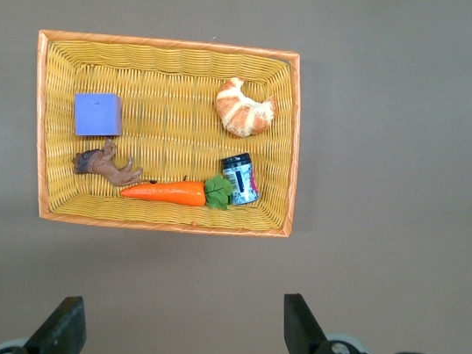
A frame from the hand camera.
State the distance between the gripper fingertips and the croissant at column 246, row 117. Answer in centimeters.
About 40.1 centimeters straight-line.
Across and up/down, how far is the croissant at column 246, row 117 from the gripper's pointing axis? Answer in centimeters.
Go 7.3 centimeters right and 10.8 centimeters up.
